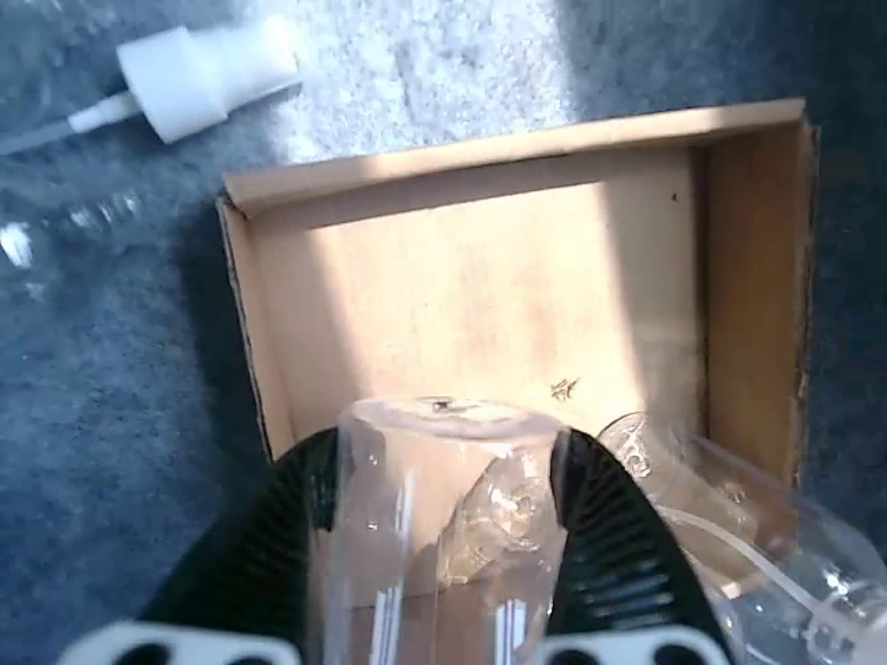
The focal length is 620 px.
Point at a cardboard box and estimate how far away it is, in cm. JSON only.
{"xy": [513, 139], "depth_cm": 14.6}
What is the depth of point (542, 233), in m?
0.195
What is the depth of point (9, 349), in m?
0.165
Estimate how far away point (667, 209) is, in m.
0.204
